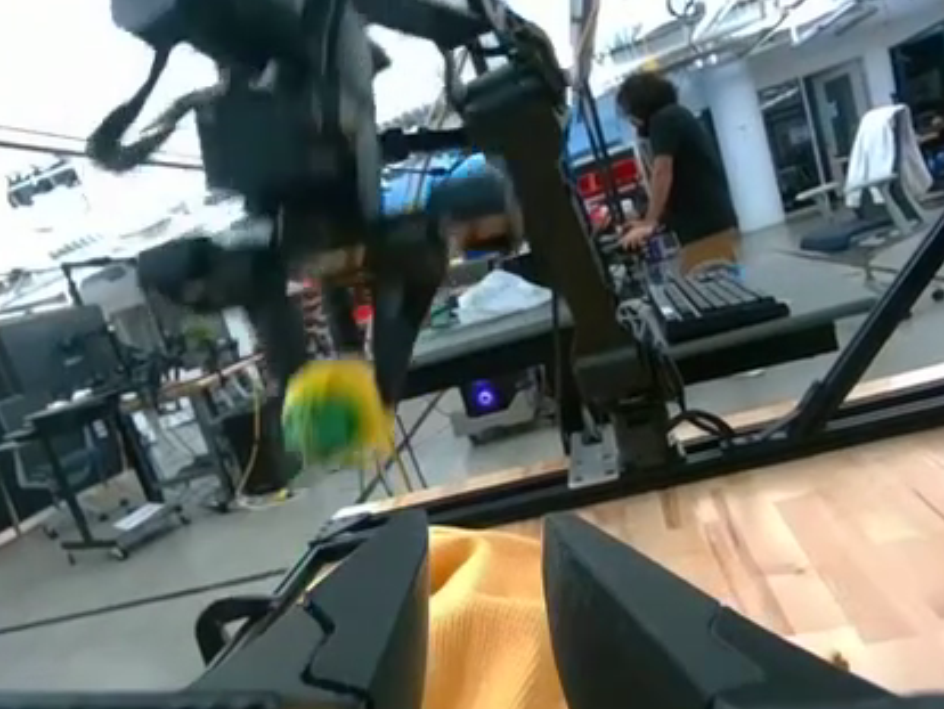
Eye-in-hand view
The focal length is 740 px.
**Question:** Quick check: width of the pineapple at (x=334, y=411)?
[a] 5 centimetres [b] 2 centimetres [c] 3 centimetres
**Answer:** a

**Question:** what depth is the pineapple at (x=334, y=411) at
[a] 49 centimetres [b] 34 centimetres
**Answer:** b

